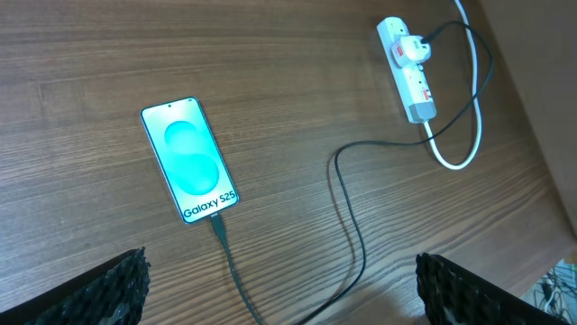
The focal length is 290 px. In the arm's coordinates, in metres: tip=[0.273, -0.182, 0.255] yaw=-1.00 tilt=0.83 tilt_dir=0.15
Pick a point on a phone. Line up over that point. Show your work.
Phone: pixel (196, 176)
Where the gripper would land: (190, 252)
Gap right in the picture ≈ -0.002 m
Gap up in the picture ≈ 0.087 m
Picture right, in the arm's axes = (cos(yaw), sin(yaw)) = (cos(-1.00), sin(-1.00)) = (0.540, -0.841)
Picture up, in the arm's axes = (-sin(yaw), cos(yaw)) = (0.841, 0.540)
Move = gap right · picture right + gap up · picture up = -0.002 · (0.540, -0.841) + 0.087 · (0.841, 0.540) = (0.072, 0.049) m
Target = tip + move = (0.273, -0.182) + (0.072, 0.049) = (0.345, -0.133) m
Length of the move = √(0.072² + 0.049²) = 0.087 m
Lined up before moving (within 0.02 m)? 0.087 ≥ 0.02, so no
